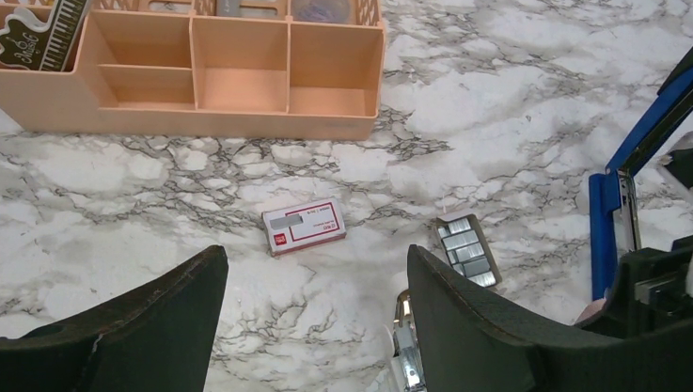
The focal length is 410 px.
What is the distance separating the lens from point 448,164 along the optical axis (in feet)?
1.375

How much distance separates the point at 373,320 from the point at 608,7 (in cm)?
51.7

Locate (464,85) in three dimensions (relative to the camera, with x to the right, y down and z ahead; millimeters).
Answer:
(132, -124, 461)

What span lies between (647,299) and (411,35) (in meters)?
0.373

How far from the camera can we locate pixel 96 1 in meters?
0.320

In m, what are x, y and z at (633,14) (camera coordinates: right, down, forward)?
(0.378, -0.240, 0.547)

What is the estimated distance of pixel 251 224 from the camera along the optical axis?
365 mm

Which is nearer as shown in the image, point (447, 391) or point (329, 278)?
point (447, 391)

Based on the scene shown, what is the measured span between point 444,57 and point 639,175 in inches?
9.84

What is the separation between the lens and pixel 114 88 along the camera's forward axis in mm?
359

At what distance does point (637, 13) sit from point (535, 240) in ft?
1.240

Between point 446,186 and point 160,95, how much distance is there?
0.287m

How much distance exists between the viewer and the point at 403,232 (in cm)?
38.4

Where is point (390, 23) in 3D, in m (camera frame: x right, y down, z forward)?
(0.051, -0.200, 0.478)

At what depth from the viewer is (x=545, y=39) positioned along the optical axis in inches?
19.92

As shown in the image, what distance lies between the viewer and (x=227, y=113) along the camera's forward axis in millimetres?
357

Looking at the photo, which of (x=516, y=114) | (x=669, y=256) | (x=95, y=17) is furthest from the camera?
(x=516, y=114)

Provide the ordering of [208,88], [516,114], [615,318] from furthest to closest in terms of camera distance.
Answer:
[516,114] → [208,88] → [615,318]

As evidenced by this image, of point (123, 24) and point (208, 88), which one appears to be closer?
point (123, 24)

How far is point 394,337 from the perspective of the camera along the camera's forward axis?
0.328 metres

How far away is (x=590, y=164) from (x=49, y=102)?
52.5cm

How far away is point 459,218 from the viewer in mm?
383

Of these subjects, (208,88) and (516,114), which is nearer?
(208,88)
